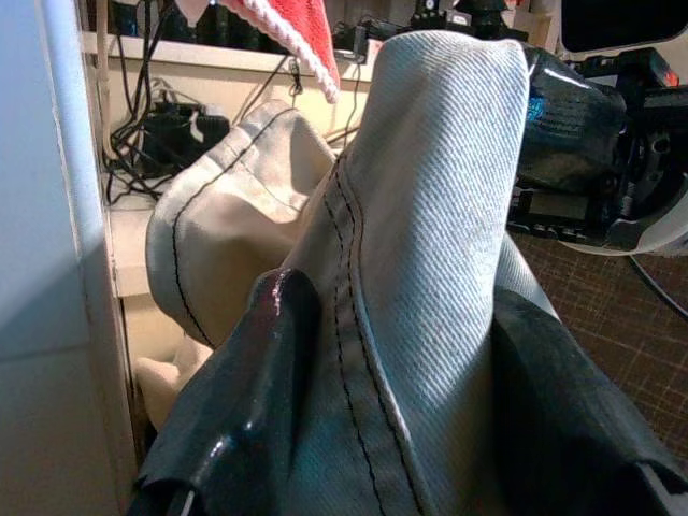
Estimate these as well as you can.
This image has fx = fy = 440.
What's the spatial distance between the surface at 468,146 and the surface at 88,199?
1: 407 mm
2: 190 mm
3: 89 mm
2

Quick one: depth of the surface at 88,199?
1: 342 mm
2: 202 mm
2

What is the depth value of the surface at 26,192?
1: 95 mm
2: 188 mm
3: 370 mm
2

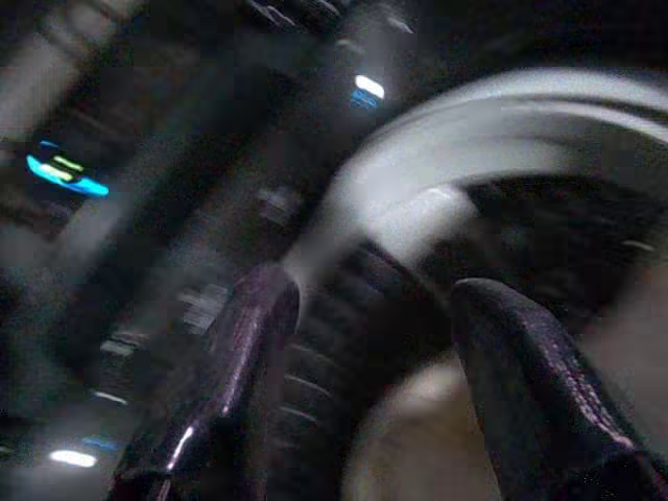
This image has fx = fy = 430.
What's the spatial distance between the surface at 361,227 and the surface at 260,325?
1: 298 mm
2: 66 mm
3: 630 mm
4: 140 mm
1

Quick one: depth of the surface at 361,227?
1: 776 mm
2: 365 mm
2

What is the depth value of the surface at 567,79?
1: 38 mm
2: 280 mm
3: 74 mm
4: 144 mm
2

